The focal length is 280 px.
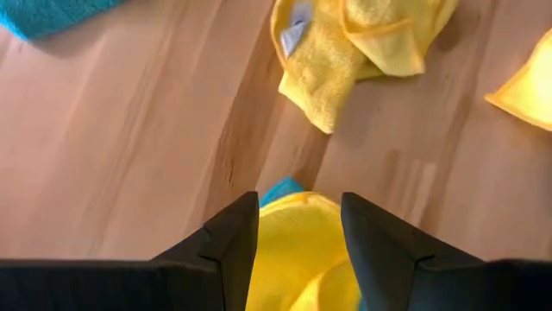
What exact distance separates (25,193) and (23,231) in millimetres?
33

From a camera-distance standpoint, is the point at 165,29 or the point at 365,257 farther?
the point at 165,29

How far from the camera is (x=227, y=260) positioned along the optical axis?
6.2 cm

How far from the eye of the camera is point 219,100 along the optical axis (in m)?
0.241

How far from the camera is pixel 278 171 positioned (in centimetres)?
23.1

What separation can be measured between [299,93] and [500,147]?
0.166 m

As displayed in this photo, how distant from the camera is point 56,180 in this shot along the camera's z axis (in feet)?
0.798

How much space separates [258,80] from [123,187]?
0.147m

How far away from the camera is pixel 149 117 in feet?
0.799

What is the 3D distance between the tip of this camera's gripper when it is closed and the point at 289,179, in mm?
116

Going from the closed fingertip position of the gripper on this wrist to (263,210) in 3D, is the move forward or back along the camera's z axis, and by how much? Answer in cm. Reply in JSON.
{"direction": "forward", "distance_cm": 9.2}

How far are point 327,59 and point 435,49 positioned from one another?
9.7cm

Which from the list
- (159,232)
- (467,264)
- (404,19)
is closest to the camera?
(467,264)

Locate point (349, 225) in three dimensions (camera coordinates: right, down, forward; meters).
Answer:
(0.024, 0.023, 0.095)

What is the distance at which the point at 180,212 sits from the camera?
0.233m

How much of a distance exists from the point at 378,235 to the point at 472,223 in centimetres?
19.1

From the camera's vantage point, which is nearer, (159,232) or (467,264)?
(467,264)

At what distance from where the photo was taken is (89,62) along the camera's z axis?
252 millimetres

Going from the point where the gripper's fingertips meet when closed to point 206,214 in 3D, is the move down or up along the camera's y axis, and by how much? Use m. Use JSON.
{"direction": "down", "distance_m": 0.028}

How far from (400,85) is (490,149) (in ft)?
0.285

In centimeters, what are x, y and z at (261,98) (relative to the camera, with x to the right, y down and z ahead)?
(-1.4, -5.0, 23.8)

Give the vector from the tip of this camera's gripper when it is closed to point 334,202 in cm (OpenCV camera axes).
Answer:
(3.5, 1.7, 11.6)

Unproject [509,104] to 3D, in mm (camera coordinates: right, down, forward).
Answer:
(180, -41, 215)

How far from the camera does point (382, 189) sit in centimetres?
22.4

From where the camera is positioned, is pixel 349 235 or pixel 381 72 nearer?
pixel 349 235

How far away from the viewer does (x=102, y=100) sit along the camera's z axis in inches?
9.76

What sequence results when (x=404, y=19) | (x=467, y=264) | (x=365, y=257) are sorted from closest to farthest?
(x=467, y=264) → (x=365, y=257) → (x=404, y=19)
